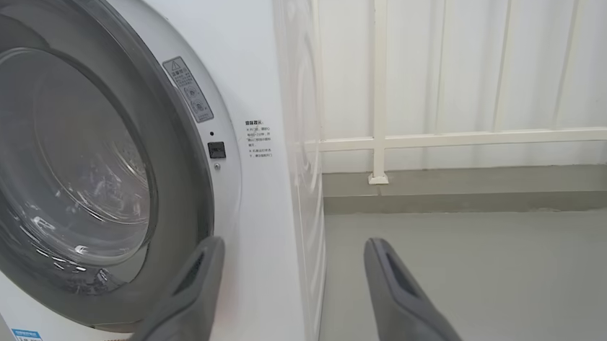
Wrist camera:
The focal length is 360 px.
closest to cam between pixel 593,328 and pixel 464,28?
That's pixel 593,328.
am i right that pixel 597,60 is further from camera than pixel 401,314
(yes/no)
Yes.
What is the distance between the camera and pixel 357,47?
Looks like 1.39 meters.
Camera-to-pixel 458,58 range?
Looks like 1.38 meters.
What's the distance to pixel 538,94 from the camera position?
It's 1.38 meters away.
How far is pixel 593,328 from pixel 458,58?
About 0.99 meters, straight-line.
